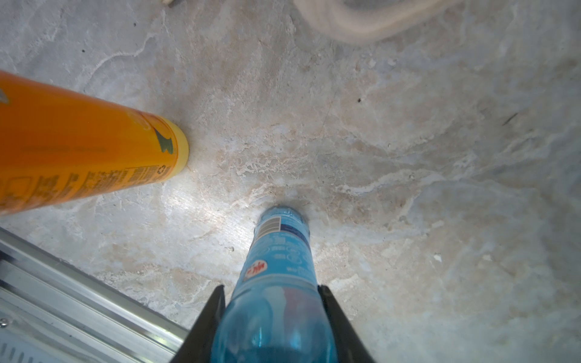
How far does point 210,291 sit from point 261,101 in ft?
0.589

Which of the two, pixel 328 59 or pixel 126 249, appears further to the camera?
pixel 126 249

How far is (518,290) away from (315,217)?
196 mm

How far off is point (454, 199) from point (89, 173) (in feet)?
0.856

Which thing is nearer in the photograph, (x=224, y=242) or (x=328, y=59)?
(x=328, y=59)

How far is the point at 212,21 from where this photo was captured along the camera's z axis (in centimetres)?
17.4

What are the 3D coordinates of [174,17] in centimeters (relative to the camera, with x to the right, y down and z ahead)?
(-8.9, -13.3, 17.6)

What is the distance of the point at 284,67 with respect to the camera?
17.5 centimetres

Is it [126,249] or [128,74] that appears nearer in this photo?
[128,74]

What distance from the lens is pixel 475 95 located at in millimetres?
168

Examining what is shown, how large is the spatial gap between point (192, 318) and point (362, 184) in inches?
8.31

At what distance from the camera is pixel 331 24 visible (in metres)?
0.168

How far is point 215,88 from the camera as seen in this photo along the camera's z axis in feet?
0.595

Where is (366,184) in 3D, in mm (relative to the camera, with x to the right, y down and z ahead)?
(80, 2, 183)

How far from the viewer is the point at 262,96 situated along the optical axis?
0.179m

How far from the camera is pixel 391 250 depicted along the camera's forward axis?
18.8cm

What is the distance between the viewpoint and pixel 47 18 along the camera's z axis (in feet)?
0.604

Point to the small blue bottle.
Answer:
[280, 248]
